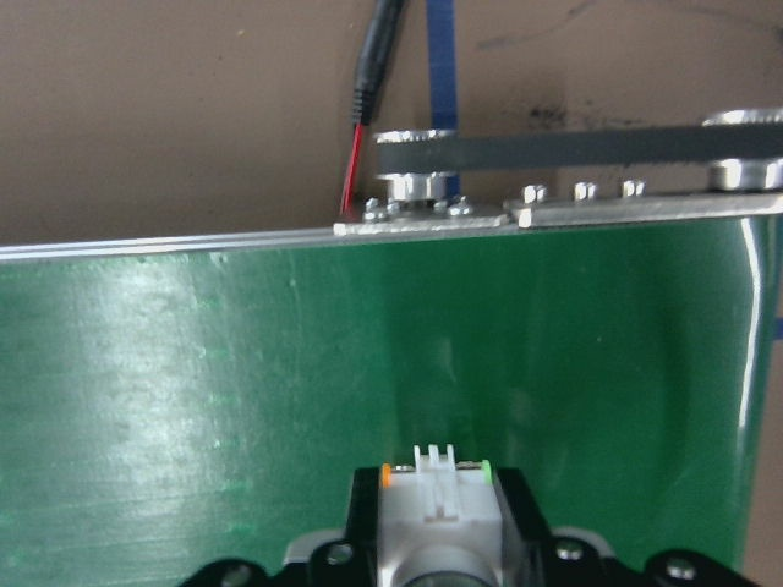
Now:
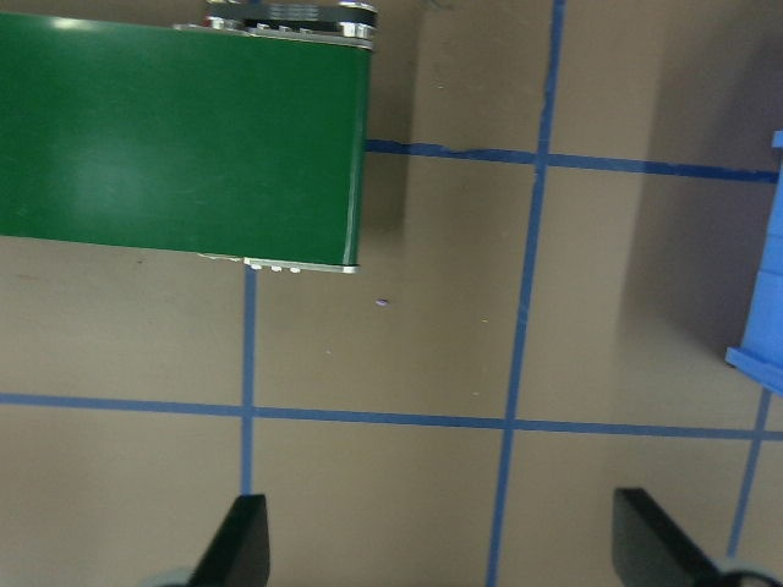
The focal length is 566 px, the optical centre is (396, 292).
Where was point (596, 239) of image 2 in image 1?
out of view
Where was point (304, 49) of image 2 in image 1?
[641, 226]
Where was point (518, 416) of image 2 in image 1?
out of view
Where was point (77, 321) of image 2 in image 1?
out of view
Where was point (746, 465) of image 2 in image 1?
out of view
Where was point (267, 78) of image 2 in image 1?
[555, 304]
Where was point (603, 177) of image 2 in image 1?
out of view
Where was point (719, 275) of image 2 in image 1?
out of view
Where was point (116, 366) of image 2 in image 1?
out of view
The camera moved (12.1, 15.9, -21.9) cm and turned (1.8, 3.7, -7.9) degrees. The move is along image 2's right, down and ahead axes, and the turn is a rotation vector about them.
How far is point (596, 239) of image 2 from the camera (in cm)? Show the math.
Same point in image 1: out of view, so can't triangulate
Depth ≈ 48.8 cm
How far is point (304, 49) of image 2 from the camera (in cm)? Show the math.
Same point in image 1: (641, 226)
Lens distortion: small
Without the rotation = (641, 226) rotated by (-1.8, -3.7, 7.9) degrees = (604, 276)
Disparity in x = 604 − 304 = 300 px
Pixels from centre = 604 − 396 = 208 px
Depth = (focal length × move right − pixels from centre × move ahead) ÷ disparity = (566 × 12.1 − 208 × (-21.9)) ÷ 300 = (6848.6 − (-4555.2)) ÷ 300 = 11403.8 ÷ 300 = 38.0 cm
